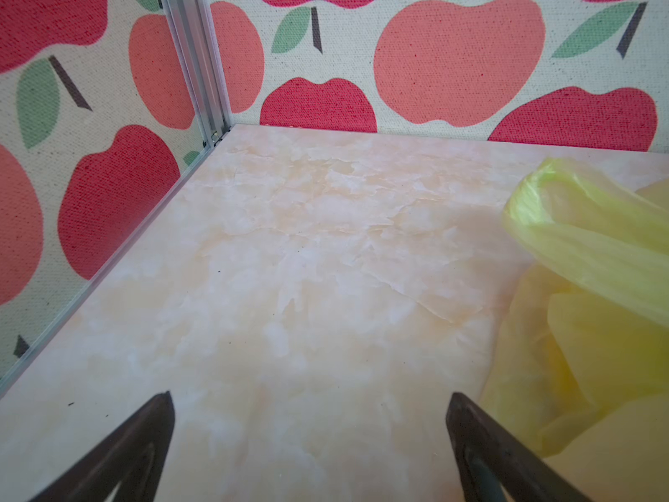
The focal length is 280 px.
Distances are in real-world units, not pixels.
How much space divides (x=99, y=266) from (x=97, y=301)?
105 mm

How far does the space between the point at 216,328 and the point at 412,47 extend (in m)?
0.372

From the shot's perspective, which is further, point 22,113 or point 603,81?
point 603,81

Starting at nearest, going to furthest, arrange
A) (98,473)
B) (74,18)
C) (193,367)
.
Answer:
(98,473) < (193,367) < (74,18)

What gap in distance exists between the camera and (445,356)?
0.187m

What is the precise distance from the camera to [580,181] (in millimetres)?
149

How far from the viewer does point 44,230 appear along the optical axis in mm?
220

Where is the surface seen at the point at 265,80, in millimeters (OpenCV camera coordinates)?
(-102, -231, 397)

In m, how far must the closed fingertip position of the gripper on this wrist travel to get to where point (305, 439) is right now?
0.074

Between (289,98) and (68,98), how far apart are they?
263 millimetres

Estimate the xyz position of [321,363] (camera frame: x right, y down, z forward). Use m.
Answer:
(-0.009, 0.066, 0.179)

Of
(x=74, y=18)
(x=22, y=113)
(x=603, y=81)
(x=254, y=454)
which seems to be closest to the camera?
(x=254, y=454)

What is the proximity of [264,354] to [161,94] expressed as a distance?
1.122 ft

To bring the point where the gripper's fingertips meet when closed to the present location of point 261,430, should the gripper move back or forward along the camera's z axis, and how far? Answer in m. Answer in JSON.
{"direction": "forward", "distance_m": 0.059}

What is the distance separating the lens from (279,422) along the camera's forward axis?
0.156 meters

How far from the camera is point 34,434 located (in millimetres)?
144

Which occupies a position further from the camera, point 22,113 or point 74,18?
point 74,18

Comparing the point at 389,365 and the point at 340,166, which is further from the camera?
the point at 340,166

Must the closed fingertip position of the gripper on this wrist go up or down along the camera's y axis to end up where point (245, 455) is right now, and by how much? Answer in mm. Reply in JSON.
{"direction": "down", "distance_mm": 51}

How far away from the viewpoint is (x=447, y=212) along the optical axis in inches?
10.98

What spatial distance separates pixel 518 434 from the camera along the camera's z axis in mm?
159

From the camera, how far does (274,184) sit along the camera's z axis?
30.3cm

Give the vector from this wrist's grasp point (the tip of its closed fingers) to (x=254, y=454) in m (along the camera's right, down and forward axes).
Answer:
(-0.033, 0.051, 0.051)

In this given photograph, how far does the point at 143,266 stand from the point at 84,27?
0.213 m

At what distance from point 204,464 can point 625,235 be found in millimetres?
221

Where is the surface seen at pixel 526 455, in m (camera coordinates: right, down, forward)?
(0.044, 0.044, 0.071)

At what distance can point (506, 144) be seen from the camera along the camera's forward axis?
36.4 centimetres
